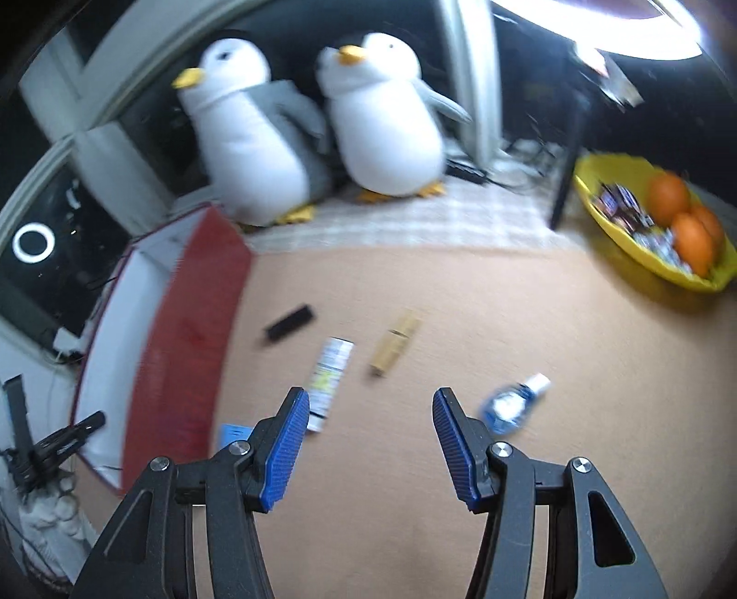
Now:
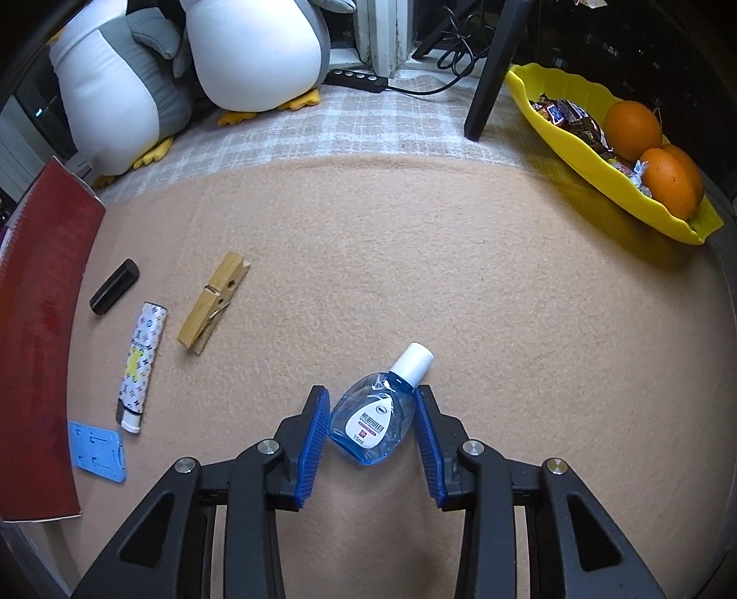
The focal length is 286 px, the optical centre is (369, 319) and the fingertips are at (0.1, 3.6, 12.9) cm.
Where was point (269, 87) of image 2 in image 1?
[406, 178]
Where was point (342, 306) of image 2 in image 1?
[483, 349]
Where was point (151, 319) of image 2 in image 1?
[339, 349]
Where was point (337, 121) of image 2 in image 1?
[459, 213]
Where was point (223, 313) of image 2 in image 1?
[402, 349]
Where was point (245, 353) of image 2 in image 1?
[419, 375]
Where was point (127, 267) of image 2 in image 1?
[307, 308]
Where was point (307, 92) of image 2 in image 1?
[431, 182]
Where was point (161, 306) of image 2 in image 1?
[348, 341]
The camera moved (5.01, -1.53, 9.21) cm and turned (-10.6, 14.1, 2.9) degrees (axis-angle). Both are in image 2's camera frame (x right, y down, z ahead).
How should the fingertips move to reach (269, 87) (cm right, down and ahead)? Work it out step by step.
Match in image 1: (406, 178)
Lens distortion: too large to triangulate
Depth by eye ≈ 17.2 cm
Right of the camera ≈ -8.6 cm
Down from the camera ≈ -19.8 cm
Offset = (right, down, depth) - fingertips = (-8.6, -19.8, 17.2) - (0.1, 3.6, 12.9) = (-8.7, -23.4, 4.3) cm
Between the fingers? no
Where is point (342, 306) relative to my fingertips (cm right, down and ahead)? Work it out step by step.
Match in image 1: (483, 349)
Lens distortion: too large to triangulate
Depth by eye ≈ 14.4 cm
Right of the camera = (x - centre x) · depth / focal length = (342 - 369) · 14.4 / 286 = -1.4 cm
Down from the camera = (y - centre y) · depth / focal length = (306 - 319) · 14.4 / 286 = -0.7 cm
Offset = (right, down, depth) - fingertips = (-1.4, -0.7, 14.4) - (0.1, 3.6, 12.9) = (-1.5, -4.3, 1.5) cm
Between the fingers? no
